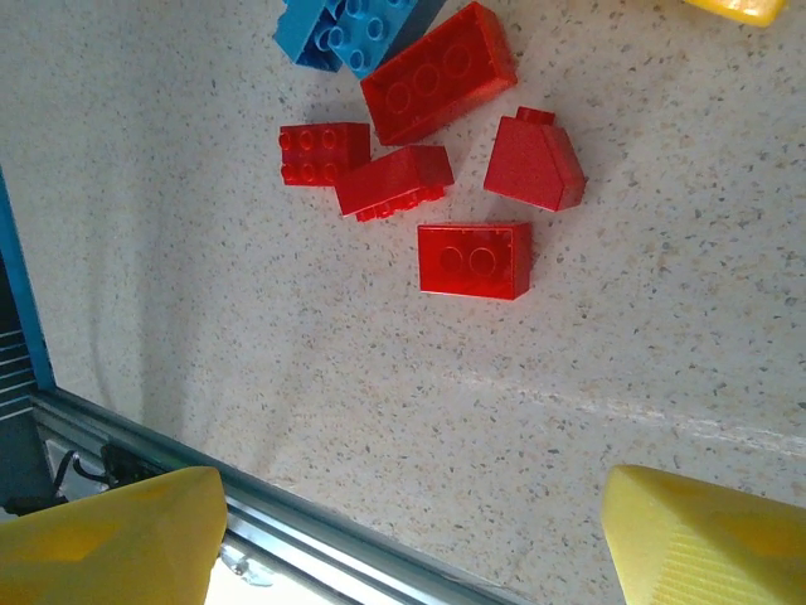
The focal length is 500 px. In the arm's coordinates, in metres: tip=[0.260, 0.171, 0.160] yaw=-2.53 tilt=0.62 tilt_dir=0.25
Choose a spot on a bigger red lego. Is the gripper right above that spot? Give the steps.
Bigger red lego: at (457, 66)
Going straight down, the gripper lands at: (603, 313)
Error right in the picture ≈ -0.059 m
Error up in the picture ≈ 0.102 m
Picture right, in the arm's axes = (cos(yaw), sin(yaw)) = (cos(-2.53), sin(-2.53)) = (-0.819, -0.574)
Picture up, in the arm's axes = (-sin(yaw), cos(yaw)) = (0.574, -0.819)
Move = error right · picture right + error up · picture up = -0.059 · (-0.819, -0.574) + 0.102 · (0.574, -0.819) = (0.107, -0.050) m
Goal = tip + move = (0.260, 0.171) + (0.107, -0.050) = (0.367, 0.121) m
Distance to move = √(0.107² + (-0.050)²) = 0.118 m
Lined up (within 0.02 m)? 0.118 ≥ 0.02, so no
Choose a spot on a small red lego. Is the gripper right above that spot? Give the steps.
Small red lego: at (466, 259)
Going straight down, the gripper lands at: (603, 313)
Error right in the picture ≈ -0.056 m
Error up in the picture ≈ 0.023 m
Picture right, in the arm's axes = (cos(yaw), sin(yaw)) = (cos(-2.53), sin(-2.53)) = (-0.819, -0.574)
Picture up, in the arm's axes = (-sin(yaw), cos(yaw)) = (0.574, -0.819)
Move = error right · picture right + error up · picture up = -0.056 · (-0.819, -0.574) + 0.023 · (0.574, -0.819) = (0.059, 0.013) m
Goal = tip + move = (0.260, 0.171) + (0.059, 0.013) = (0.319, 0.184) m
Distance to move = √(0.059² + 0.013²) = 0.060 m
Lined up (within 0.02 m)? 0.060 ≥ 0.02, so no
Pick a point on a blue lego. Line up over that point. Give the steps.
Blue lego: at (373, 30)
Going straight down, the gripper lands at: (603, 313)
Error right in the picture ≈ -0.103 m
Error up in the picture ≈ 0.123 m
Picture right, in the arm's axes = (cos(yaw), sin(yaw)) = (cos(-2.53), sin(-2.53)) = (-0.819, -0.574)
Picture up, in the arm's axes = (-sin(yaw), cos(yaw)) = (0.574, -0.819)
Move = error right · picture right + error up · picture up = -0.103 · (-0.819, -0.574) + 0.123 · (0.574, -0.819) = (0.155, -0.042) m
Goal = tip + move = (0.260, 0.171) + (0.155, -0.042) = (0.415, 0.129) m
Distance to move = √(0.155² + (-0.042)²) = 0.161 m
Lined up already (within 0.02 m)? 0.161 ≥ 0.02, so no
